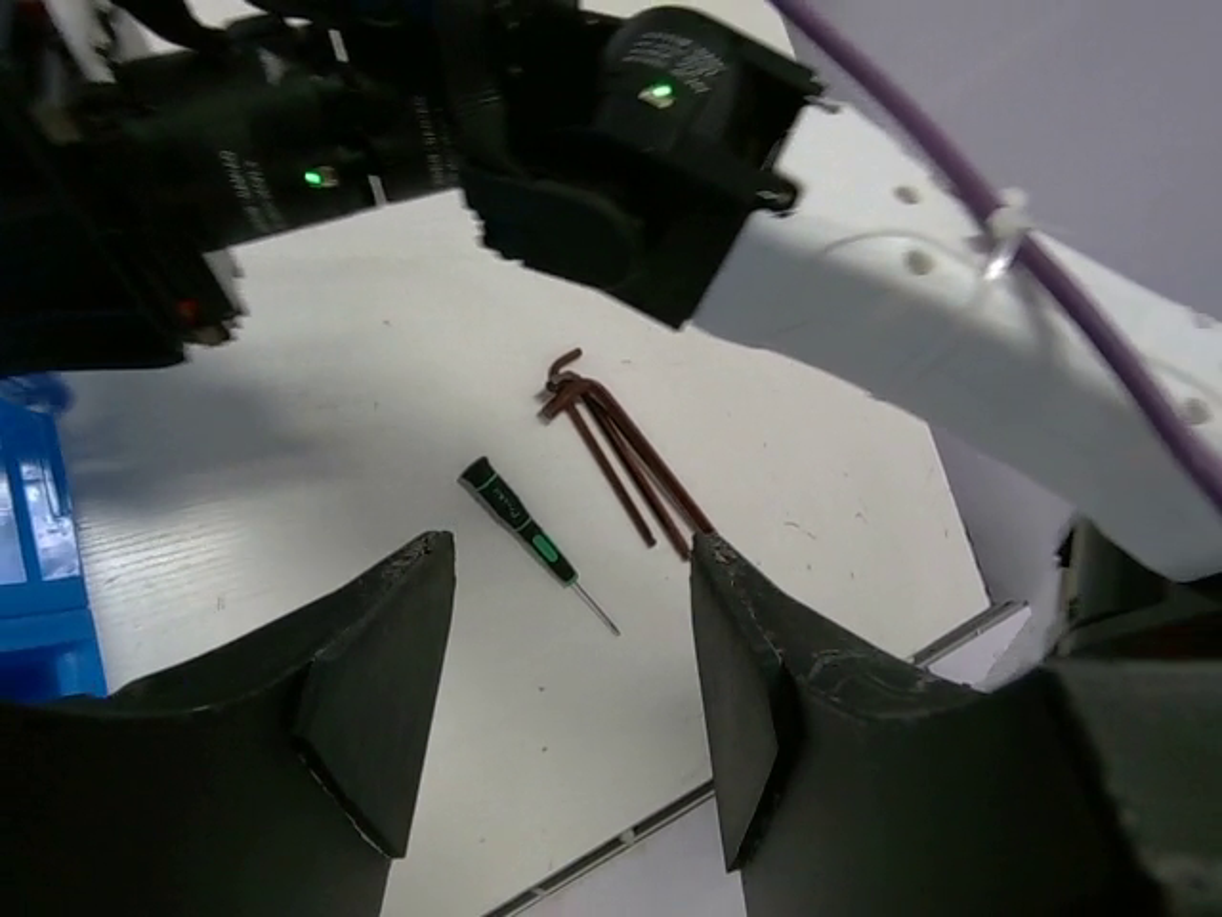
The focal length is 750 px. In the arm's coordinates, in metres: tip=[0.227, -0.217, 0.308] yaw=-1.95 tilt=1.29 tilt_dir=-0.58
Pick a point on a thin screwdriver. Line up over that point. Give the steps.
Thin screwdriver: pixel (489, 488)
Where the gripper would land: (264, 659)
Offset right in the image ≈ 0.111 m
Offset up in the image ≈ 0.106 m
Image right, in the arm's axes = (cos(yaw), sin(yaw)) = (cos(-1.95), sin(-1.95)) = (-0.370, -0.929)
Image up, in the arm's axes = (-sin(yaw), cos(yaw)) = (0.929, -0.370)
Move = offset right × image right + offset up × image up = 0.111 × (-0.370, -0.929) + 0.106 × (0.929, -0.370) = (0.057, -0.142) m
Goal = tip + move = (0.227, -0.217) + (0.057, -0.142) = (0.284, -0.359) m
Distance to move = √(0.057² + (-0.142)²) = 0.153 m
Lined up already (within 0.02 m)? 0.153 ≥ 0.02, so no
